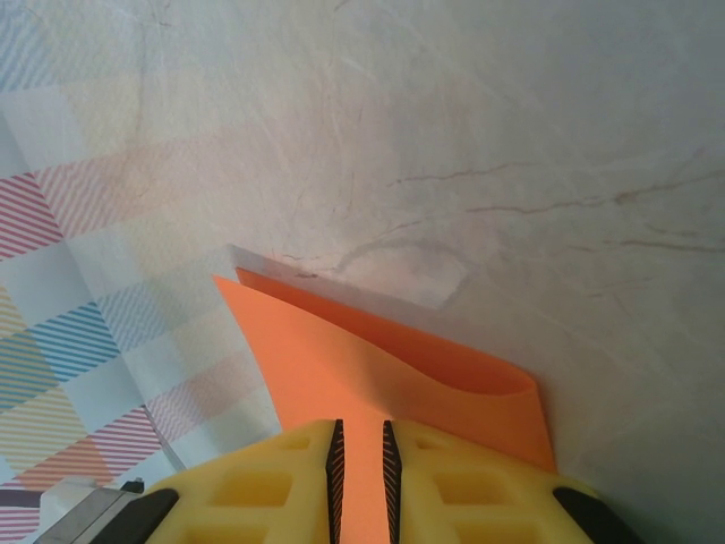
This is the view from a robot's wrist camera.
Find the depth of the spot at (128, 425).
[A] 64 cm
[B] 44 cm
A

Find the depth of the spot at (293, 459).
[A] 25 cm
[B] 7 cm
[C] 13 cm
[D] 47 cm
B

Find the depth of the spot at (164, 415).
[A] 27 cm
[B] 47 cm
B

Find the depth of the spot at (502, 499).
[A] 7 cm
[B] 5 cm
A

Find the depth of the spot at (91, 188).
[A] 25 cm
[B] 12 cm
A

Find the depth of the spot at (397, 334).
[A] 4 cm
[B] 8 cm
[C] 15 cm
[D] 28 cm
B

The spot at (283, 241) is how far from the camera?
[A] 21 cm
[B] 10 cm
B

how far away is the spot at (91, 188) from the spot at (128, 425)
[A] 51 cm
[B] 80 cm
A

